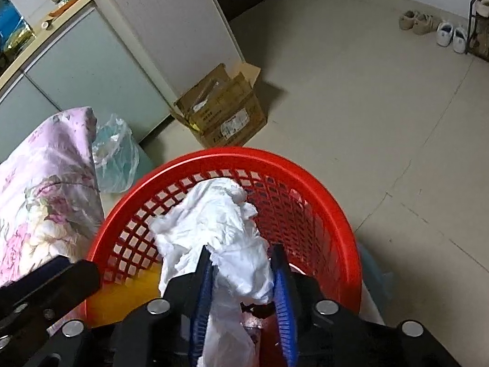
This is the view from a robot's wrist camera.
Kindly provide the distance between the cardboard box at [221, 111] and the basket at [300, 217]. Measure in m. 0.832
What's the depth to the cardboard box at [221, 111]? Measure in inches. 38.5
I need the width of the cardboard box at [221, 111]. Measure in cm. 28.5
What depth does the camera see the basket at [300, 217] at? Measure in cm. 20.6
